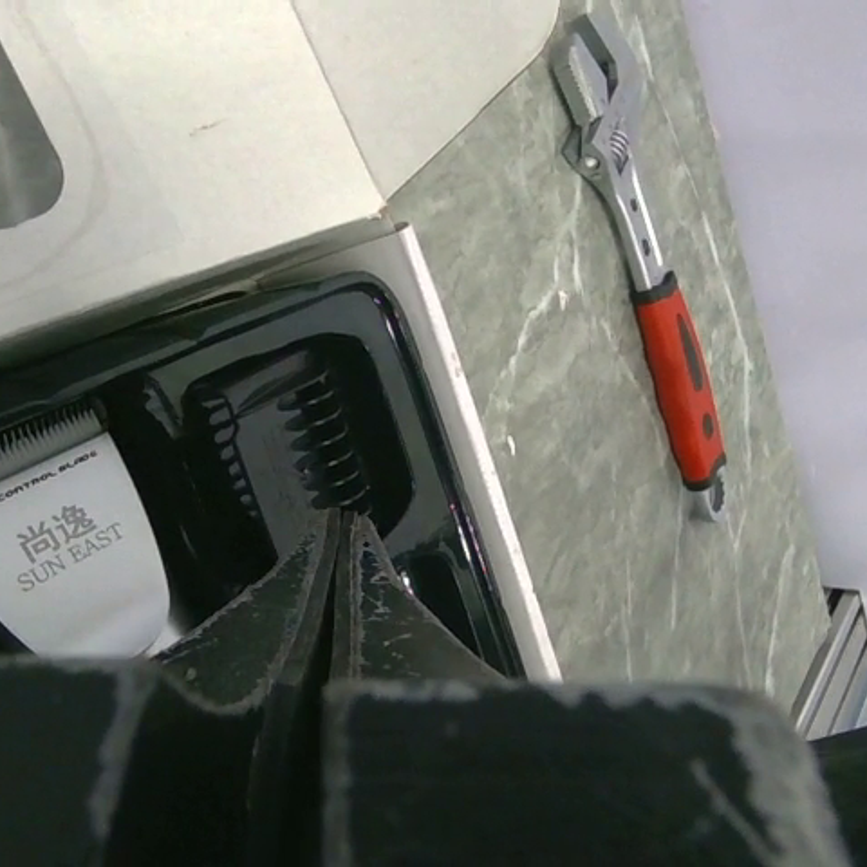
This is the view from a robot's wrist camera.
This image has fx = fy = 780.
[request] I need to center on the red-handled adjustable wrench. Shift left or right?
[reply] Right
